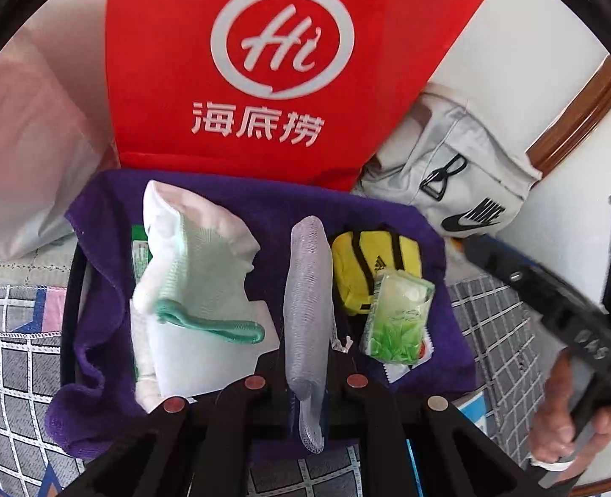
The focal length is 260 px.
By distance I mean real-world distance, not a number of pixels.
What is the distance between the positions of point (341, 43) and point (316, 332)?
16.1cm

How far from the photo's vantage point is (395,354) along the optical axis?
0.188 metres

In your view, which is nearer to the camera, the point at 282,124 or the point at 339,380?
the point at 339,380

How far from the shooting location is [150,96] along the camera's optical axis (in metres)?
0.130

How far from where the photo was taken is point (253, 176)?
0.217m

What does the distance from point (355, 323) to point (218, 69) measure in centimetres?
21.7

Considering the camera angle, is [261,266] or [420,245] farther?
[420,245]

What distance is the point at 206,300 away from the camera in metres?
0.122

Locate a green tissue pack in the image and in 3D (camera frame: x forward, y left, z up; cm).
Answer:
(396, 318), at (19.0, -7.2, -5.4)

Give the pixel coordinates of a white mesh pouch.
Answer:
(308, 293)

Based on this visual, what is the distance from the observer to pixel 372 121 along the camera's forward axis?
187 millimetres

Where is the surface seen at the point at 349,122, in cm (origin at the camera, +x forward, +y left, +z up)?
(18.5, -3.4, 9.9)

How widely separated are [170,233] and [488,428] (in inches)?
15.39

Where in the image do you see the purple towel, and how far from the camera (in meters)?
(265, 208), 0.227 meters

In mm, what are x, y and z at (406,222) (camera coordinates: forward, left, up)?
(269, -110, 29)

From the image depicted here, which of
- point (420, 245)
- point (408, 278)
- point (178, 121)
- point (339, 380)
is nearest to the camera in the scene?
point (339, 380)

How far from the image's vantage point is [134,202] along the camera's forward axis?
0.178 metres

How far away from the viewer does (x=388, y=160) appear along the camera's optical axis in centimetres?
25.7

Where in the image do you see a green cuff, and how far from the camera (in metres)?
(197, 267), 0.119 metres

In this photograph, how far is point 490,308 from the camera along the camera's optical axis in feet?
1.057

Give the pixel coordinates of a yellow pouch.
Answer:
(371,263)

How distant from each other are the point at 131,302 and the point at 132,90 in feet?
0.473
